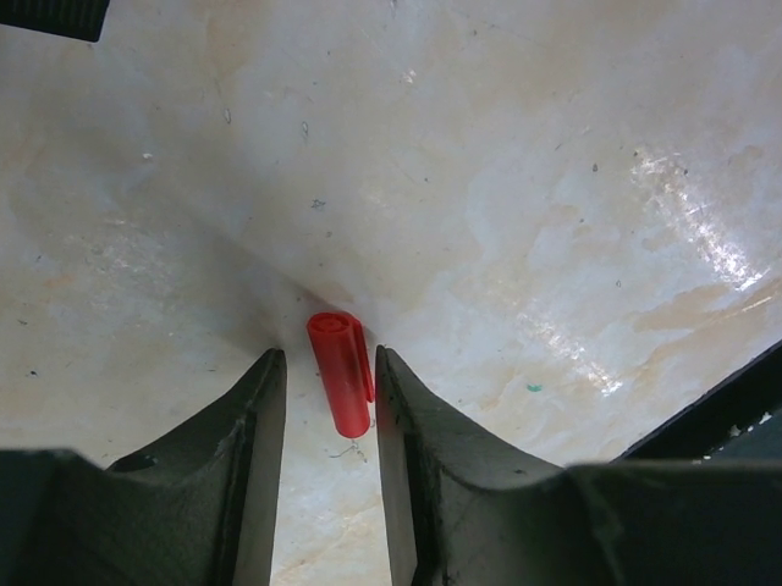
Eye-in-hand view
[request] The red cylindrical cap less wide than 0.03 m?
A) No
B) Yes
[reply] B
[request] Let me know the depth of the red cylindrical cap.
A) 0.152 m
B) 0.080 m
C) 0.288 m
D) 0.042 m
[reply] A
